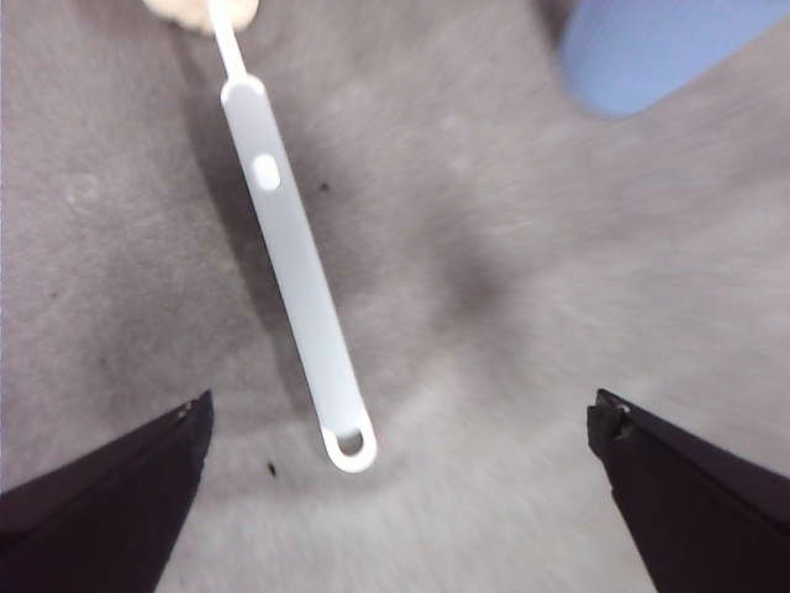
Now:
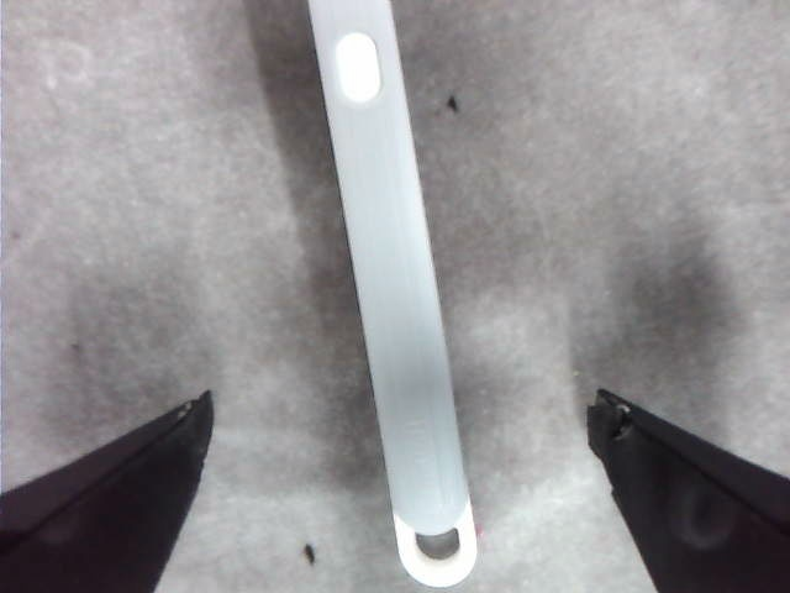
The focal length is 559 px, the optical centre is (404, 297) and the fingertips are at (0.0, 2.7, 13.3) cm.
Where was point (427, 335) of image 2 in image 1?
[328, 319]
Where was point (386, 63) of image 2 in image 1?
[282, 168]
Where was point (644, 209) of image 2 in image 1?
[443, 234]
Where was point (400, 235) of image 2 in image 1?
[304, 265]
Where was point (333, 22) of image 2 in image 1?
[249, 149]
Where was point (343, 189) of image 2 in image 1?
[267, 241]
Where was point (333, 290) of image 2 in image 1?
[267, 303]
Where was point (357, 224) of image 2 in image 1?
[277, 261]
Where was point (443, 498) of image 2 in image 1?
[349, 409]
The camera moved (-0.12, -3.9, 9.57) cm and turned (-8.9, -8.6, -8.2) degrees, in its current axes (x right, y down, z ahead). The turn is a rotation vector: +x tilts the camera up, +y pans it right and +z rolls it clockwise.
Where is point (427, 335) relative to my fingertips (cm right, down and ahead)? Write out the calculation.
In image 1: (328, 319)
Lens distortion: small
Corrected for the turn = (328, 319) rotated by (8.9, 8.6, 8.2) degrees = (416, 227)
Shift in y = 227 − 335 = -108 px
Pixels from centre = 227 − 297 = -70 px
Depth = (focal length × move down − pixels from centre × move ahead) / shift = (559 × (-3.9) − (-70) × 9.57) / (-108) = (-2180.1 − (-669.9)) / (-108) = -1510.2 / (-108) = 14.0 cm
Right of the camera = (x − centre x) × depth / focal length = (427 − 404) × 14.0 / 559 = 0.6 cm
Down from the camera = (y − centre y) × depth / focal length = (335 − 297) × 14.0 / 559 = 1.0 cm
Offset = (right, down, depth) − fingertips = (0.6, 1.0, 14.0) − (0.0, 2.7, 13.3) = (0.6, -1.7, 0.7) cm
Would closing now pinch that exact spot? maybe
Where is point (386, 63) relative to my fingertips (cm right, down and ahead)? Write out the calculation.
In image 1: (282, 168)
Lens distortion: small
Corrected for the turn = (282, 168) rotated by (8.9, 8.6, 8.2) degrees = (390, 65)
Shift in x = 390 − 386 = 4 px, too small to triangulate
Depth by eye ≈ 13.1 cm
Right of the camera = (x − centre x) × depth / focal length = (386 − 404) × 13.1 / 559 = -0.4 cm
Down from the camera = (y − centre y) × depth / focal length = (63 − 297) × 13.1 / 559 = -5.5 cm
Offset = (right, down, depth) − fingertips = (-0.4, -5.5, 13.1) − (0.0, 2.7, 13.3) = (-0.4, -8.2, -0.2) cm
Would closing now pinch that exact spot? no
